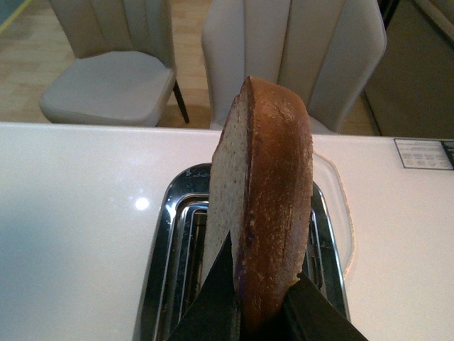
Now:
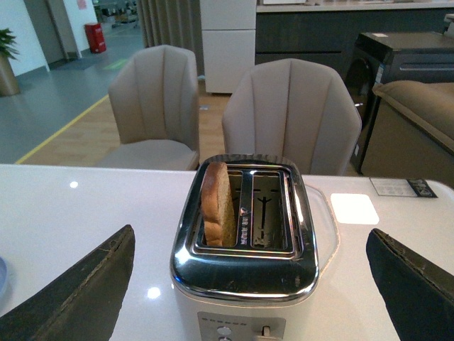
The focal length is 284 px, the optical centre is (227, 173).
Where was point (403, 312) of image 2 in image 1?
on the gripper
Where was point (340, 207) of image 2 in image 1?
[357, 191]
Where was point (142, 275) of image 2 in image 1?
[103, 308]
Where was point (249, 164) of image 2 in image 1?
hidden
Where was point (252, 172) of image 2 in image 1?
hidden
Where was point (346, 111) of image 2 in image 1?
[368, 26]
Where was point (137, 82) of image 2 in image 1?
out of view
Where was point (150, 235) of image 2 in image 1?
[110, 240]
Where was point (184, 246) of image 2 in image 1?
out of view
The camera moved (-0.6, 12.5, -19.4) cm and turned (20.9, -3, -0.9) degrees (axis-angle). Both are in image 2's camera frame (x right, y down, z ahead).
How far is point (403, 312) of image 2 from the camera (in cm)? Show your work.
In image 1: it moves with the camera, so can't triangulate
Depth ~ 8.2 cm
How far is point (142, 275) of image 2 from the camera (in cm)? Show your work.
In image 1: (103, 308)
Lens distortion: small
Corrected for the turn = (103, 308) rotated by (-20.9, 3, 0.9) degrees = (83, 461)
Parallax in y = 461 - 275 = 186 px
Pixels from centre = 461 - 173 = 288 px
Depth = (focal length * move down - pixels from centre * move ahead) / parallax = (284 * 12.5 - 288 * (-19.4)) / 186 = (3550 - (-5587.2)) / 186 = 9137.2 / 186 = 49.1 cm
